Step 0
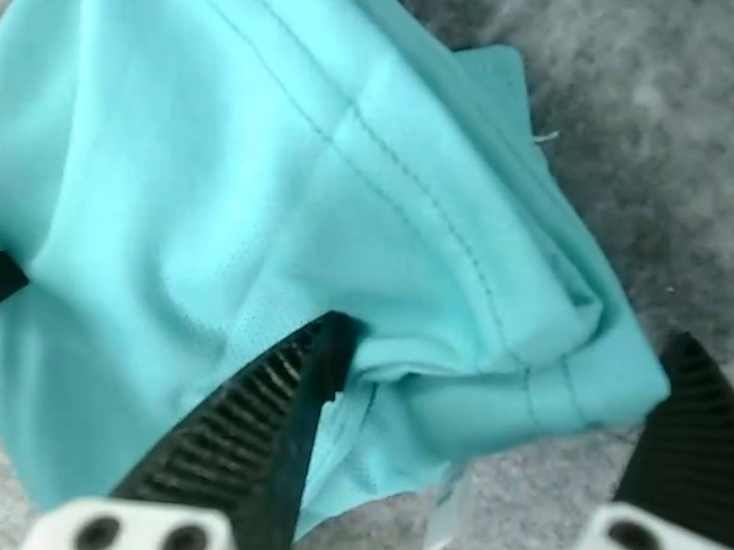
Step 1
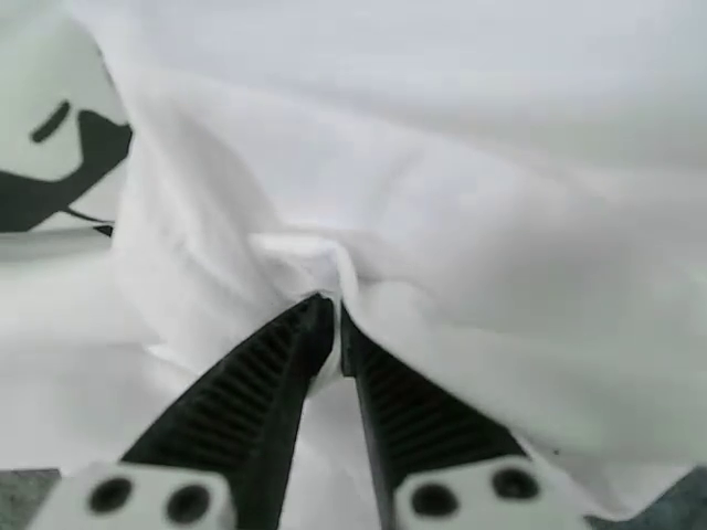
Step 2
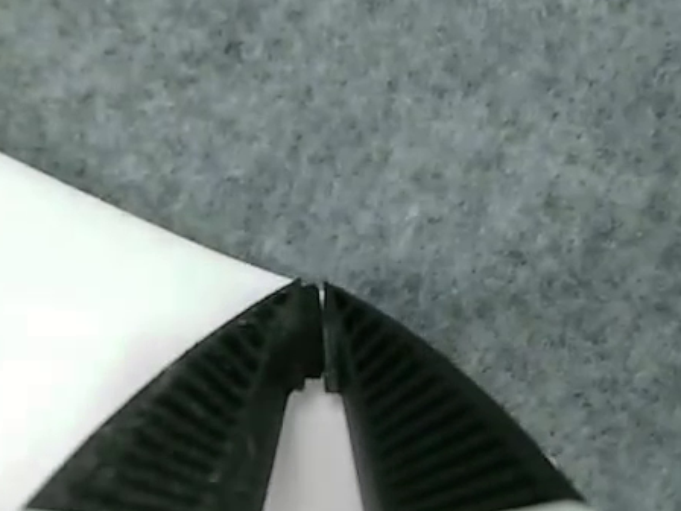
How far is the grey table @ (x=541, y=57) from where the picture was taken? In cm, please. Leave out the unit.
13.1

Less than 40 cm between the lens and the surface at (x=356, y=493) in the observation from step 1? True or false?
true

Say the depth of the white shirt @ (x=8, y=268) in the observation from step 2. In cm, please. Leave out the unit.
11.8

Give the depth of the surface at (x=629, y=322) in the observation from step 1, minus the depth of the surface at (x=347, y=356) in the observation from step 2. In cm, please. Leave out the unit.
2.1

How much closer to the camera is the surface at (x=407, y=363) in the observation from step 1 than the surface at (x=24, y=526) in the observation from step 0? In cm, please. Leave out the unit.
9.3

